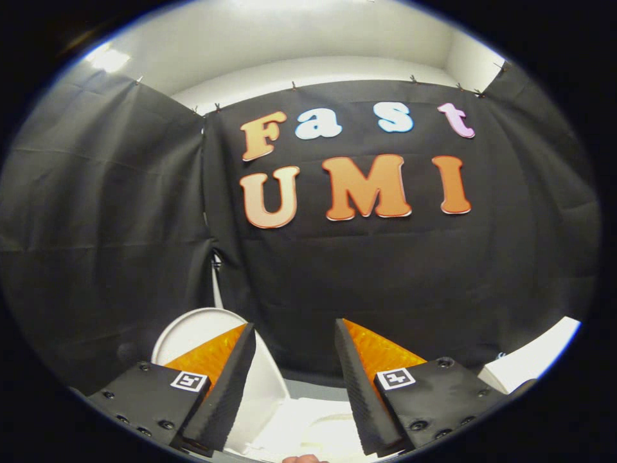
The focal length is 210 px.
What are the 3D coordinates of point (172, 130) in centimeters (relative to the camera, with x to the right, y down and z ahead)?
(-82.1, -72.5, 91.2)

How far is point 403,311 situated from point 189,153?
1.63 metres

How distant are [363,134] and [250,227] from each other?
2.858 feet

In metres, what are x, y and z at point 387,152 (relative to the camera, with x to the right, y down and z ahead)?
(0.398, -0.447, 0.905)

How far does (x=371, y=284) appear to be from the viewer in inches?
37.69

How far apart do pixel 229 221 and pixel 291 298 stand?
651 millimetres

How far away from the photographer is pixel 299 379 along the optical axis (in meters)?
1.20

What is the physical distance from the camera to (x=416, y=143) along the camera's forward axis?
2.800 feet

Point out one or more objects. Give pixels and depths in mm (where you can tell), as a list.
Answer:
- thin white strip (215, 285): 1190 mm
- white toilet lid (189, 334)

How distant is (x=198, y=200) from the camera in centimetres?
114.6

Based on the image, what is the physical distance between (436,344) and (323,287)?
80.2 cm

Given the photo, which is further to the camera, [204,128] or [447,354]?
[204,128]

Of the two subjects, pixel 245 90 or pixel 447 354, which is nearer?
pixel 447 354

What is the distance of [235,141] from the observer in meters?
1.17

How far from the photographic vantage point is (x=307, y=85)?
102.8 centimetres

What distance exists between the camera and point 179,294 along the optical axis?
91.0 cm

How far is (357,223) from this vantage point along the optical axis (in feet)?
3.19
